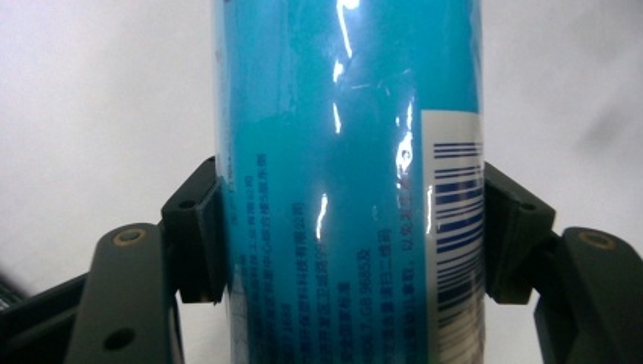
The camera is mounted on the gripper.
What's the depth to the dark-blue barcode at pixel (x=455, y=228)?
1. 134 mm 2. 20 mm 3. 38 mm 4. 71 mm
4.
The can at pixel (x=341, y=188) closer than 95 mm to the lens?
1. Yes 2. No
1.
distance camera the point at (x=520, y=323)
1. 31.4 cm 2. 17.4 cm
2.
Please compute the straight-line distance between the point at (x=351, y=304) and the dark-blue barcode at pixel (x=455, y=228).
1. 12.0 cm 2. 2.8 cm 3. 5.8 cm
2.
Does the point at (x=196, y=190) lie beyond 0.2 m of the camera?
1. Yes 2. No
2.
